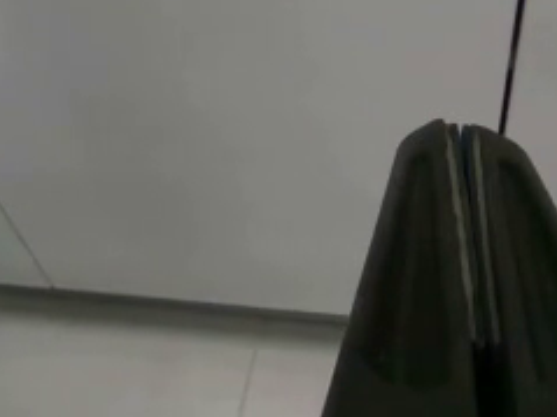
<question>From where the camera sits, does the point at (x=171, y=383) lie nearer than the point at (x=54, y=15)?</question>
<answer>nope</answer>
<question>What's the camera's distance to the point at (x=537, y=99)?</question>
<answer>45.0 centimeters</answer>
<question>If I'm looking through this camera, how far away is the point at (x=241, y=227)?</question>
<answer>61.5 centimeters</answer>
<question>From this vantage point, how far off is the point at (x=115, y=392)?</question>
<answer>77.8 centimeters</answer>
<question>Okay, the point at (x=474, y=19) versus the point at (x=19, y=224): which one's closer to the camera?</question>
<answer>the point at (x=474, y=19)</answer>
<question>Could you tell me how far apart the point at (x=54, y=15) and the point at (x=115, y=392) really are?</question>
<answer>42.3 centimeters</answer>
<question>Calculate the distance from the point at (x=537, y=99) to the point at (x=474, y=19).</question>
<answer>7.2 centimeters</answer>
